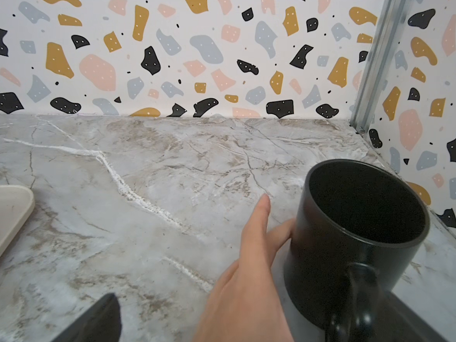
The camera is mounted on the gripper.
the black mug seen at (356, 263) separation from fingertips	3.2 inches
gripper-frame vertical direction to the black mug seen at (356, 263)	down
